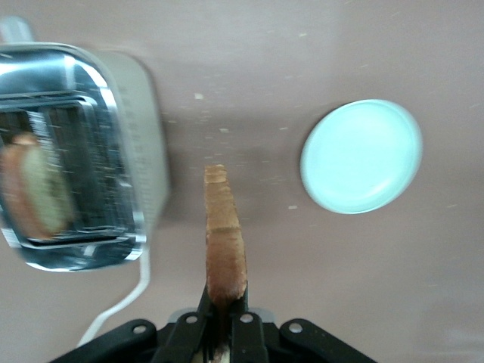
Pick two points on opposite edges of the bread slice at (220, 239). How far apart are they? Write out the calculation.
True span ≈ 1.8 cm
Edge pixels: (206, 239), (242, 239)
Span in pixels = 242 - 206 = 36 px
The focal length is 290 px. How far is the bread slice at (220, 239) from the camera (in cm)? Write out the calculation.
Depth = focal length × true span / span in pixels = 290 × 1.8 / 36 = 14.5 cm
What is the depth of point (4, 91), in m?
0.27
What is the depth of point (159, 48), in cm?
42.8
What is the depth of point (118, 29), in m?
0.42
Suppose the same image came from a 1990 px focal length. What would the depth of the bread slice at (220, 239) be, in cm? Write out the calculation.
Depth = focal length × true span / span in pixels = 1990 × 1.8 / 36 = 99.5 cm
